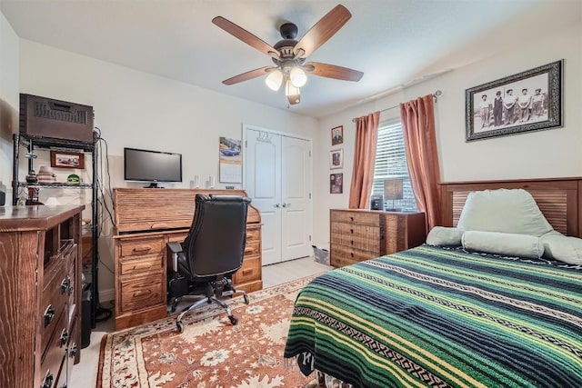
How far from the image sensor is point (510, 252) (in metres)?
1.73

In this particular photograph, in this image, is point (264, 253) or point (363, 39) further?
point (264, 253)

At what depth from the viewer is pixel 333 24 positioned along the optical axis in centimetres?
151

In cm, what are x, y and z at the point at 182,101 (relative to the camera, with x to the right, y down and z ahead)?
(-136, -116, 305)

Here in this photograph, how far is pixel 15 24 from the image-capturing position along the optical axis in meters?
1.97

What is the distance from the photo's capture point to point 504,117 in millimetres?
2402

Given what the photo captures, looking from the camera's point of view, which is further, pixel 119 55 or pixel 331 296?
pixel 119 55

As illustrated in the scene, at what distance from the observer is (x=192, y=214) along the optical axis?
2.56 metres

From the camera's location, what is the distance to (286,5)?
1760 mm

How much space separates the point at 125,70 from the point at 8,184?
1536mm

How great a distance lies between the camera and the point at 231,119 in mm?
3480

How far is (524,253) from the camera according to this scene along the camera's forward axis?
1688mm

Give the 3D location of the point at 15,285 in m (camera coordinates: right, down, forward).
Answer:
(-0.74, 0.25, 0.66)

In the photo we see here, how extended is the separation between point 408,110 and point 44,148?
3903 millimetres

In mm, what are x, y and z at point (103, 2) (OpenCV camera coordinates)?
(-1341, -1370, 1735)

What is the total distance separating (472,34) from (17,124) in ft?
13.2

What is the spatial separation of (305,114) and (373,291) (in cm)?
366

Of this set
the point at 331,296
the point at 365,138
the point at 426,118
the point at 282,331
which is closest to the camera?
the point at 331,296

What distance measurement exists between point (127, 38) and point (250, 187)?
2155mm

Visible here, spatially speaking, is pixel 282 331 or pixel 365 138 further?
pixel 365 138

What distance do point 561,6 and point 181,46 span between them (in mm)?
3070

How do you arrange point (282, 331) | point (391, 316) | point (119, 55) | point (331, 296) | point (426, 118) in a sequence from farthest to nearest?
point (426, 118), point (119, 55), point (282, 331), point (331, 296), point (391, 316)

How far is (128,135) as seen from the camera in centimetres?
268
